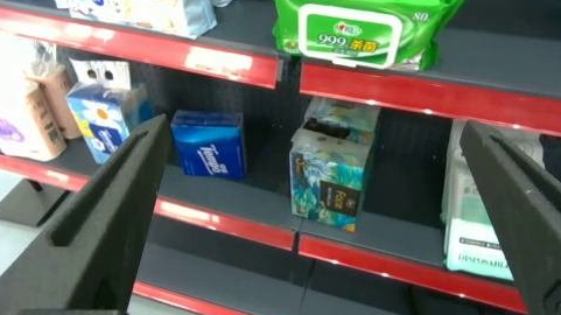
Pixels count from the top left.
what depth is the spot at pixel (223, 268) at
Roughly 109.9 cm from the viewpoint.
distance the green wipes pack at (360, 13) and the spot at pixel (524, 102)
They're about 21.0 cm apart.
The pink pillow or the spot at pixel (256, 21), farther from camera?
This image doesn't seem to have a pink pillow in it.
Let me know the depth of the spot at pixel (32, 23).
The spot at pixel (32, 23) sits about 61.1 cm away.
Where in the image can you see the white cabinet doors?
I can't find the white cabinet doors in this picture.
